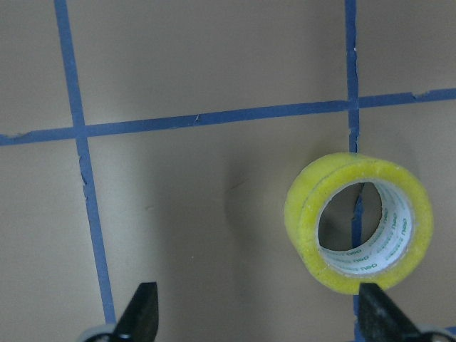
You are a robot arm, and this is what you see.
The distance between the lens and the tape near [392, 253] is twenty-eight centimetres.
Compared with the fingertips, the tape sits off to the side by twelve centimetres right.
